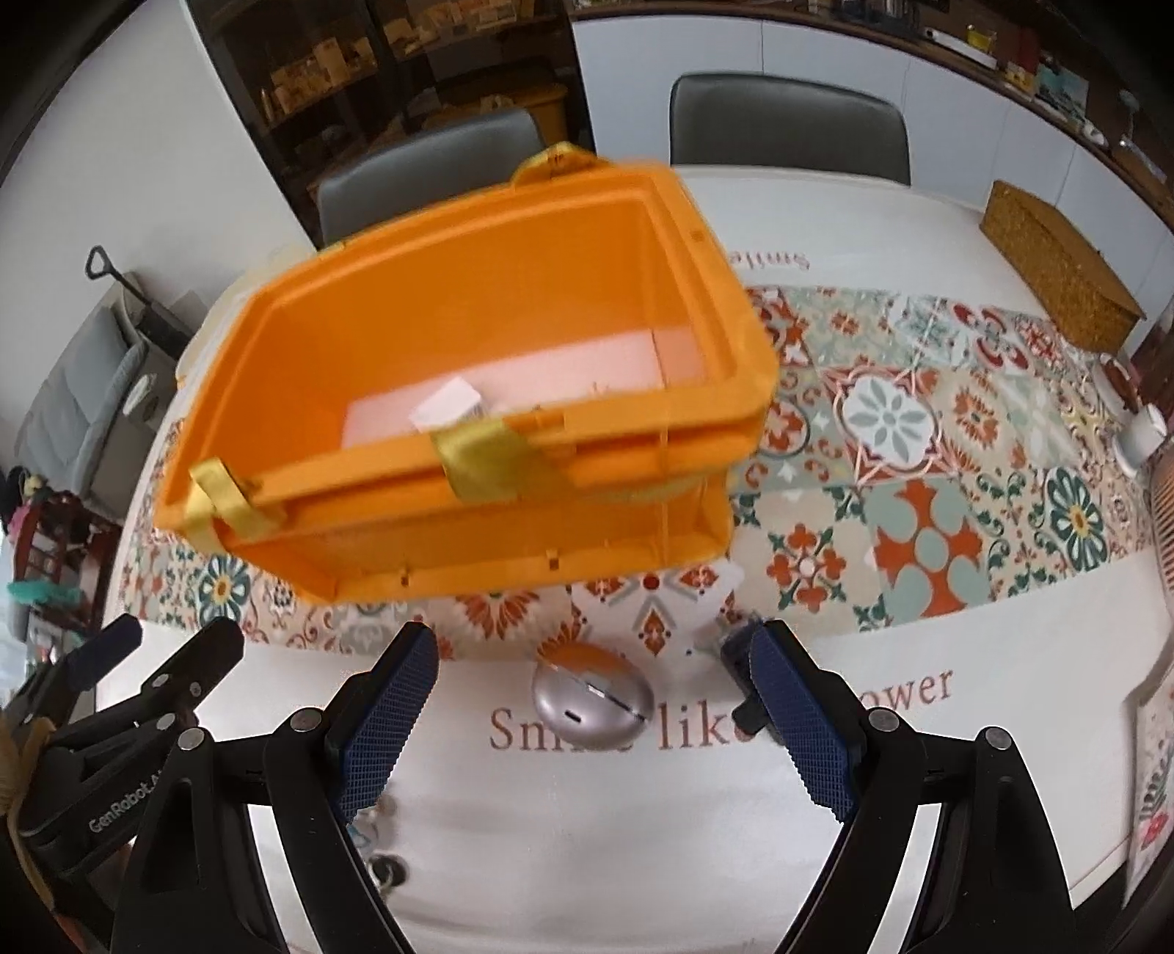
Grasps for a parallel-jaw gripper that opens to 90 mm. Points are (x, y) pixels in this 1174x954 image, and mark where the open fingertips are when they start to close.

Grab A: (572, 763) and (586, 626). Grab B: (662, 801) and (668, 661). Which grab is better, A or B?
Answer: A

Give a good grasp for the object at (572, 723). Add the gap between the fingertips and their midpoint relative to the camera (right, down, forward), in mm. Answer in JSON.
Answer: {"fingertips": [[583, 765], [605, 627]], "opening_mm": 76, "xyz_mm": [0, 100, 222]}

